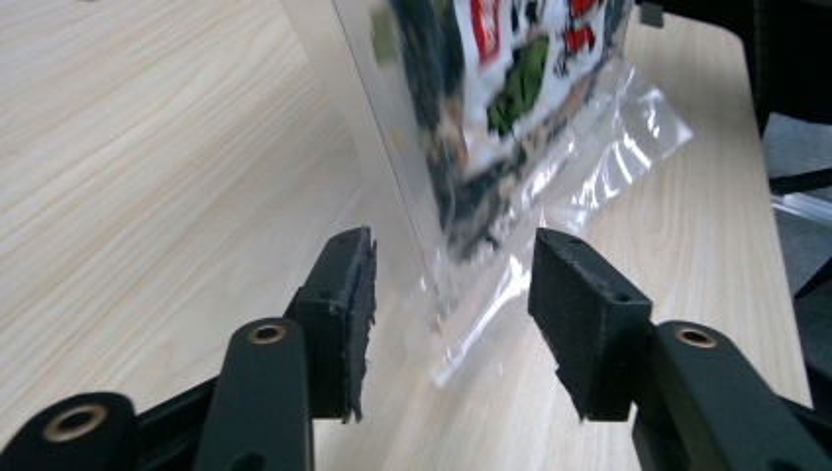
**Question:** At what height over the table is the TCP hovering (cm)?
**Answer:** About 7.8 centimeters

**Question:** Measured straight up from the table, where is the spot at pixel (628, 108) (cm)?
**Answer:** About 0.0 centimeters

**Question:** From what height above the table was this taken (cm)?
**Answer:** About 17.2 centimeters

